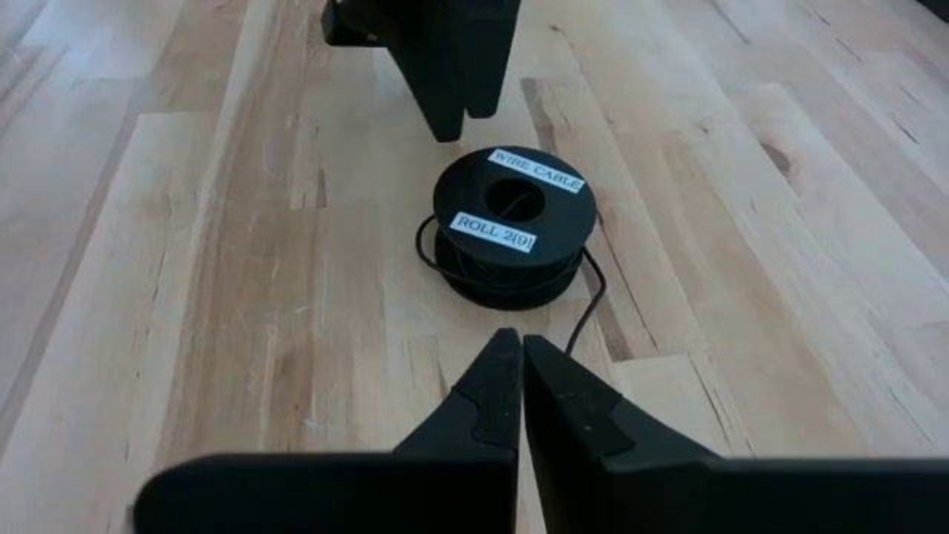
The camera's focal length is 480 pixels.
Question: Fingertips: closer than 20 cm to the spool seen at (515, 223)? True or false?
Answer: true

